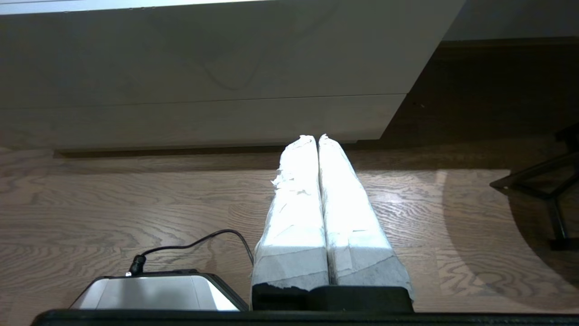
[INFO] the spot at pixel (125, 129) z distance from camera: 73.2 centimeters
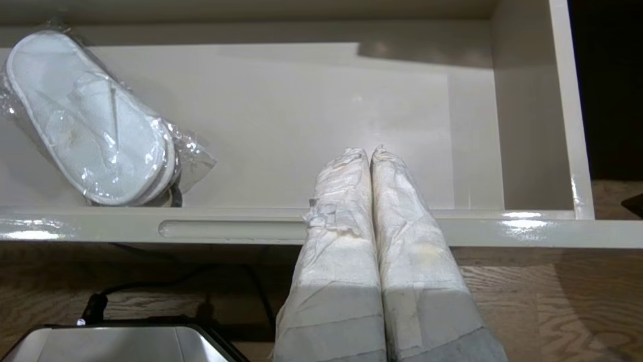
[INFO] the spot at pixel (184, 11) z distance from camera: 53.1 centimeters
